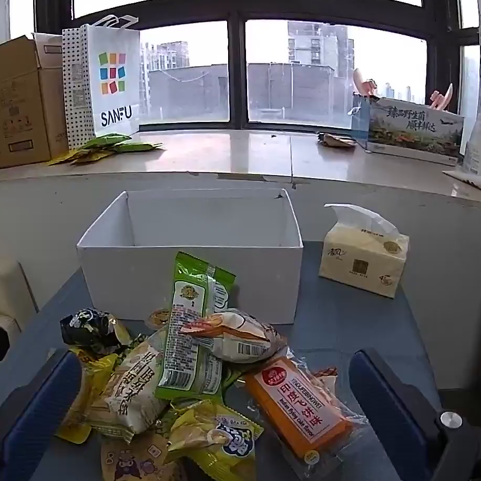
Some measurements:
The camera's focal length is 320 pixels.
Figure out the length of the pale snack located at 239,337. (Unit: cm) Around 7.2 cm.
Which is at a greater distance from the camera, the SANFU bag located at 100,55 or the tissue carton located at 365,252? The SANFU bag.
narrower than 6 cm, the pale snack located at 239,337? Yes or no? Yes.
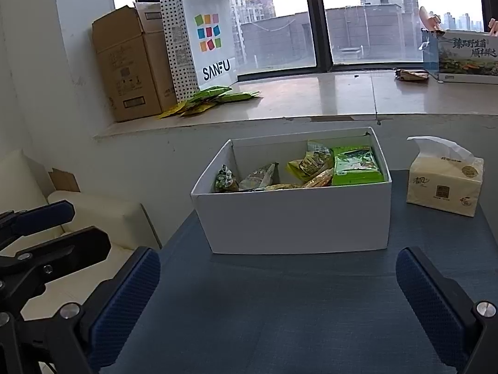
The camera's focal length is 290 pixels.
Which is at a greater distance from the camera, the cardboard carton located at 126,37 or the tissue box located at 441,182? The cardboard carton.
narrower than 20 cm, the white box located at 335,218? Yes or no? No.
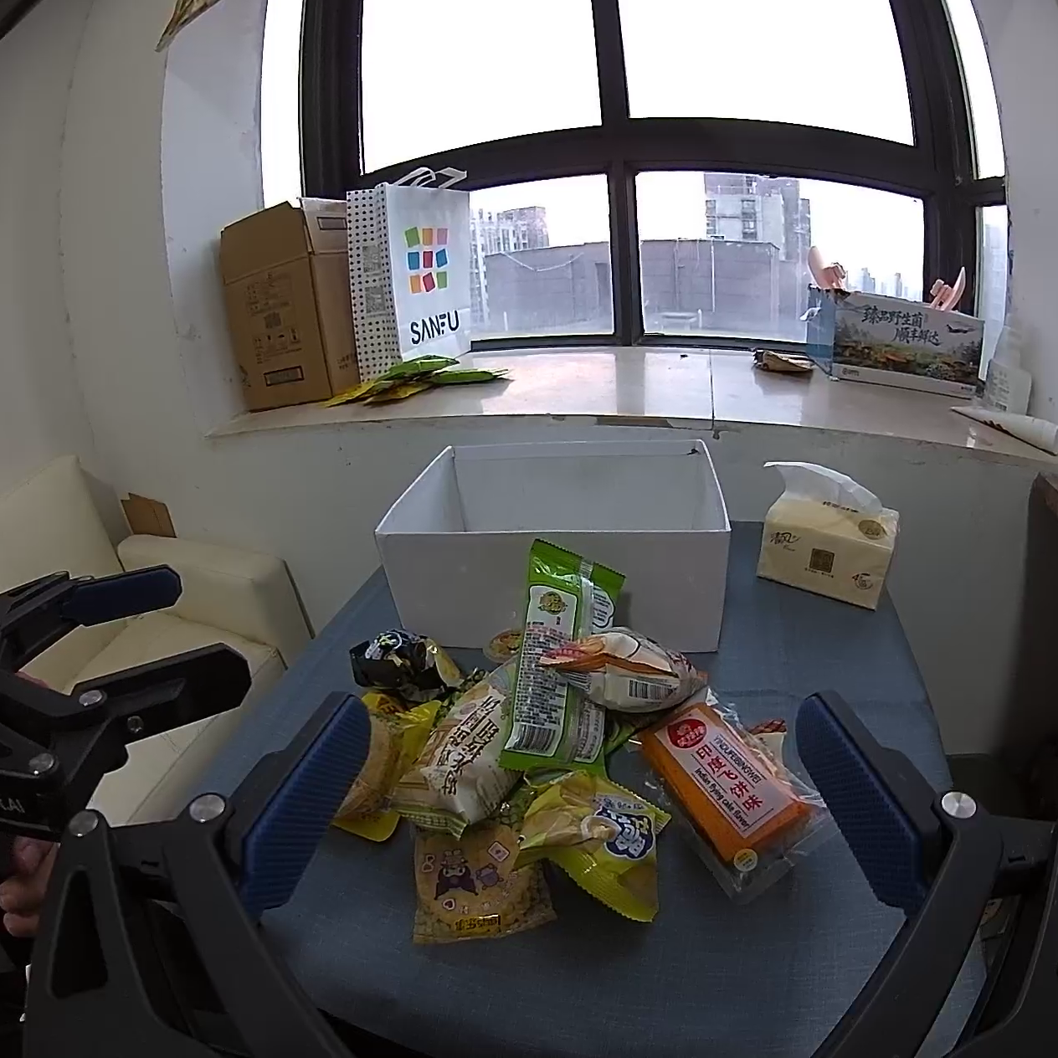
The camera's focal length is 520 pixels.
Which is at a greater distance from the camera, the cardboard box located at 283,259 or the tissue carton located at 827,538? The cardboard box.
